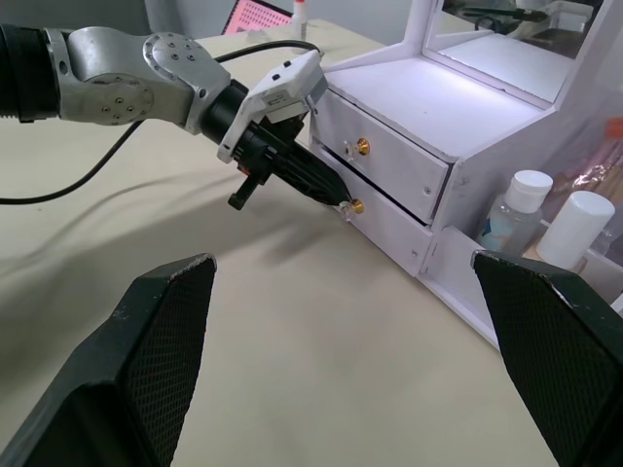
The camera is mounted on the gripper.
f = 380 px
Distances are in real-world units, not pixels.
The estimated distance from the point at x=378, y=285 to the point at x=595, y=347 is 26.3 centimeters.
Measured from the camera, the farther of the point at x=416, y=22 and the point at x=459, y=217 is the point at x=416, y=22.
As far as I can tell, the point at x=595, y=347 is 6.2 centimeters from the camera.
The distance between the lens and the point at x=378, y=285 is 32.3 centimeters.
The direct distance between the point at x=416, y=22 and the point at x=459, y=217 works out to 20.8 centimeters.
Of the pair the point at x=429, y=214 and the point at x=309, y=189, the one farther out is the point at x=309, y=189.
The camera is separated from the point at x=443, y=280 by 30.6 centimeters.
